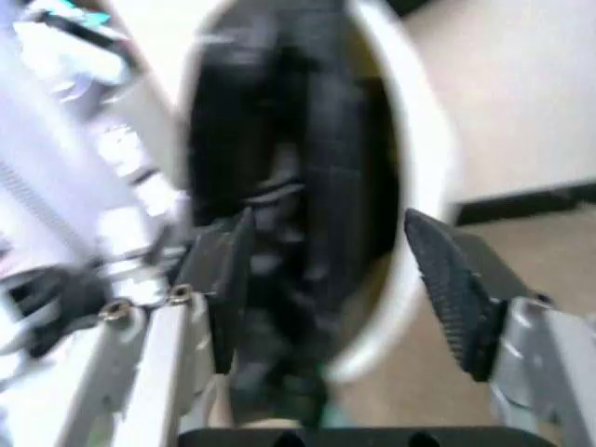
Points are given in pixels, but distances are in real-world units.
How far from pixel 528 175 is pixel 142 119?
111.9cm

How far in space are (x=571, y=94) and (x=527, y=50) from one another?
0.099 metres

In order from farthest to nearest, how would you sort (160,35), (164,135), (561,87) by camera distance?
1. (164,135)
2. (160,35)
3. (561,87)

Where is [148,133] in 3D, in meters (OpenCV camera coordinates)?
(-0.524, -0.251, 1.088)

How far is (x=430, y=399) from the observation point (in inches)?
21.34

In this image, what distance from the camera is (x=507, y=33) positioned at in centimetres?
46.8

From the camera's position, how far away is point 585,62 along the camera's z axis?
46.0 cm

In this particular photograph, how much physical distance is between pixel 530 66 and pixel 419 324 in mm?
402

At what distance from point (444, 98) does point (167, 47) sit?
58.4 cm

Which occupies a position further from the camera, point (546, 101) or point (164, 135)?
point (164, 135)

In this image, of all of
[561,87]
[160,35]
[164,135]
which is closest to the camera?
[561,87]

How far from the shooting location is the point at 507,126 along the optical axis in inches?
21.62

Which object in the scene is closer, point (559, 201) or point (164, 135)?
point (559, 201)

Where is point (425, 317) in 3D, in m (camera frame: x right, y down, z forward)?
(0.281, 0.146, 0.641)

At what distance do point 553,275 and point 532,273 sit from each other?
3.2 cm

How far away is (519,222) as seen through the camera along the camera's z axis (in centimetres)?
64.2

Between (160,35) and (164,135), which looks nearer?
(160,35)

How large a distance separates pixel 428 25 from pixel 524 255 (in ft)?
1.301

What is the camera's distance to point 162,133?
108.6cm

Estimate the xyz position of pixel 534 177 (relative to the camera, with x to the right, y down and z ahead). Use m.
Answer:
(0.479, -0.073, 0.591)

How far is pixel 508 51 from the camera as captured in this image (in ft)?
1.579

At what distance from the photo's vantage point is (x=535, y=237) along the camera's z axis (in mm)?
609

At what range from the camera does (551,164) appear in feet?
1.857
